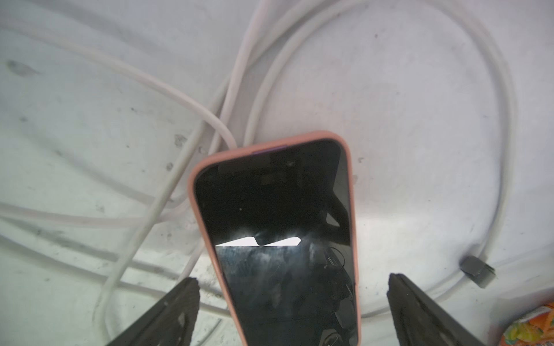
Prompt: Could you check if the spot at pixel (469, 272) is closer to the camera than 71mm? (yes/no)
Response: No

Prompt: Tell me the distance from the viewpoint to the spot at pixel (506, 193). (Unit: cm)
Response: ~12.9cm

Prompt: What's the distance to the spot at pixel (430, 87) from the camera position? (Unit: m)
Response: ~0.097m

